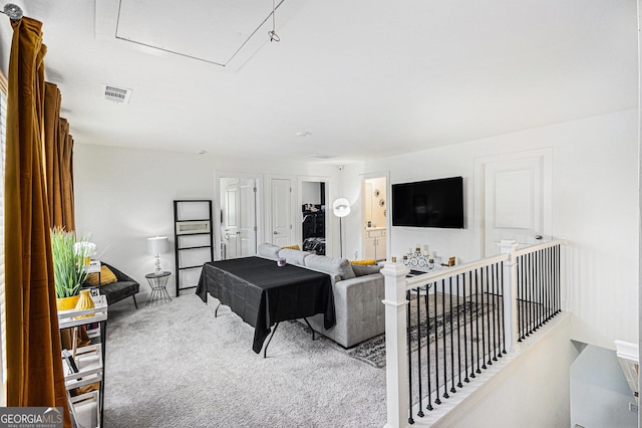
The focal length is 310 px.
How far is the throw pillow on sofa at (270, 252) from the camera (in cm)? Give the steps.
Edge pixels: (257, 248), (278, 253)
True size ~ 30.4 cm
Size in pixels = sqrt((278 - 257)**2 + (253 - 248)**2) = 22 px
Distance = focal length * true size / size in pixels = 310 * 30.4 / 22 = 428.4 cm
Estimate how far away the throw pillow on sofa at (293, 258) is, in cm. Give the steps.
Edge pixels: (278, 252), (305, 259)
True size ~ 33.9 cm
Size in pixels = sqrt((305 - 278)**2 + (259 - 252)**2) = 28 px
Distance = focal length * true size / size in pixels = 310 * 33.9 / 28 = 375.3 cm
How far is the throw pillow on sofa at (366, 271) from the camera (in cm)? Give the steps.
Edge pixels: (351, 267), (381, 268)
True size ~ 32.8 cm
Size in pixels = sqrt((381 - 351)**2 + (268 - 267)**2) = 30 px
Distance = focal length * true size / size in pixels = 310 * 32.8 / 30 = 338.9 cm
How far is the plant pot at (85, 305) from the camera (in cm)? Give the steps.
Edge pixels: (84, 289), (84, 318)
True size ~ 16.1 cm
Size in pixels = 318 - 289 = 29 px
Distance = focal length * true size / size in pixels = 310 * 16.1 / 29 = 172.1 cm
